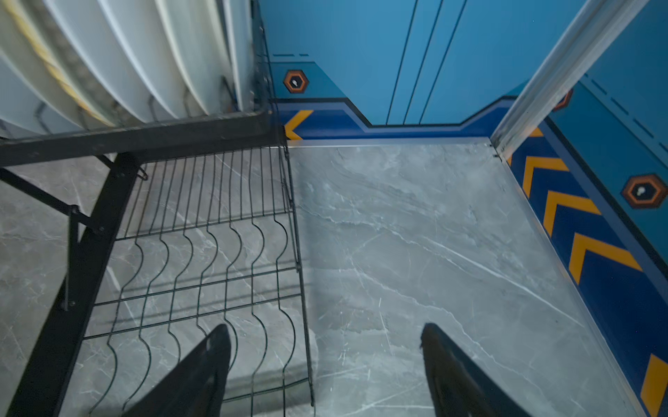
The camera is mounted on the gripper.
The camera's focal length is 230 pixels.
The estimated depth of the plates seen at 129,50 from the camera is 5 inches.
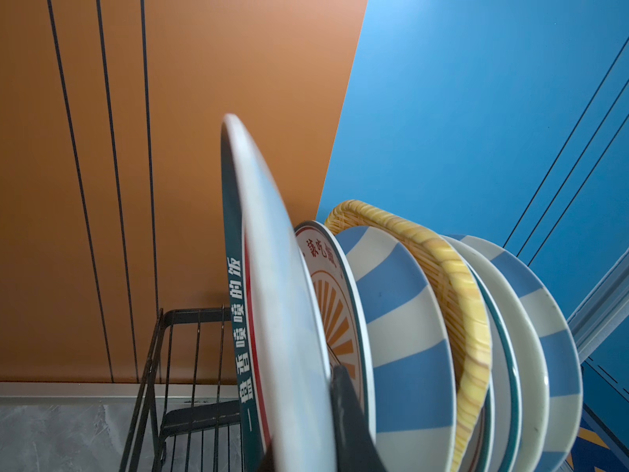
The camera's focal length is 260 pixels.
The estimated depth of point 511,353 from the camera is 6 inches.
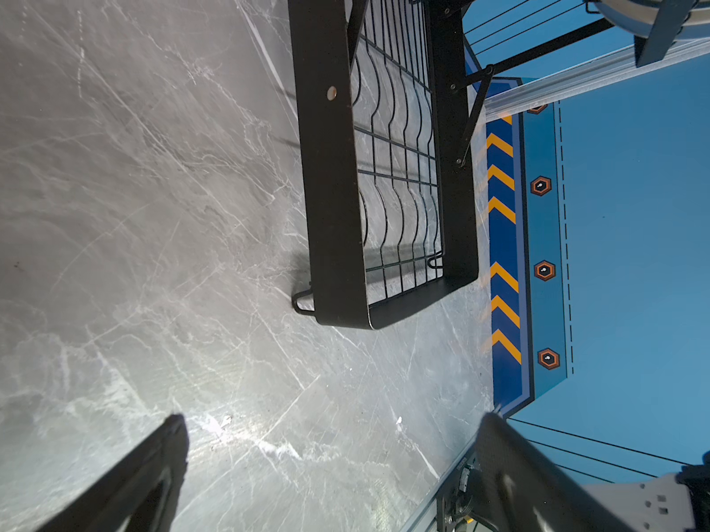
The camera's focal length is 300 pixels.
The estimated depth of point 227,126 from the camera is 8 inches.
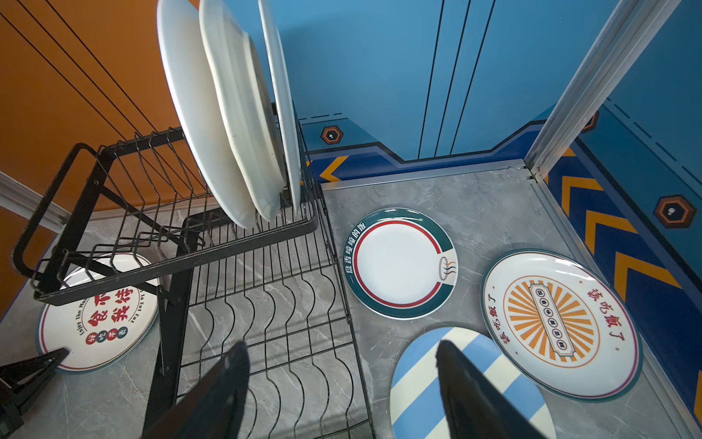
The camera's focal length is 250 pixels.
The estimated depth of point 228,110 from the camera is 6 inches.
